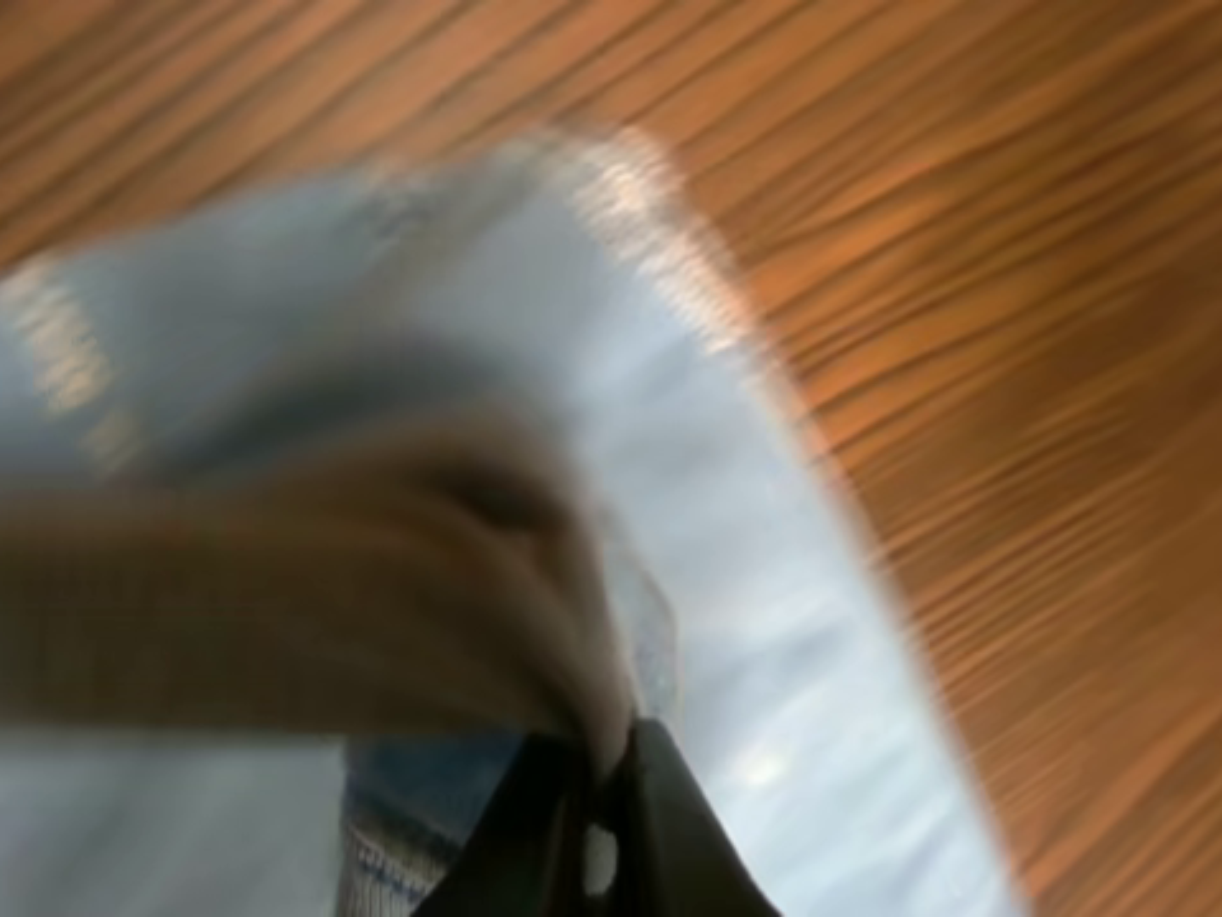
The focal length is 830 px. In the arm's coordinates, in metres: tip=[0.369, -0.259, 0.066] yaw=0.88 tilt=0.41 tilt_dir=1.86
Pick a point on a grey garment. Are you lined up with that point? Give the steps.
Grey garment: pixel (171, 355)
Going straight down, the gripper lands at: (535, 621)
Error right in the image ≈ -0.061 m
Error up in the image ≈ 0.046 m
Image right, in the arm's axes = (cos(yaw), sin(yaw)) = (cos(0.88), sin(0.88)) = (0.637, 0.771)
Image up, in the arm's axes = (-sin(yaw), cos(yaw)) = (-0.771, 0.637)
Move = error right · image right + error up · image up = -0.061 · (0.637, 0.771) + 0.046 · (-0.771, 0.637) = (-0.074, -0.018) m
Goal = tip + move = (0.369, -0.259) + (-0.074, -0.018) = (0.295, -0.277) m
Distance to move = √((-0.074)² + (-0.018)²) = 0.076 m
Lined up (within 0.02 m)? 0.076 ≥ 0.02, so no
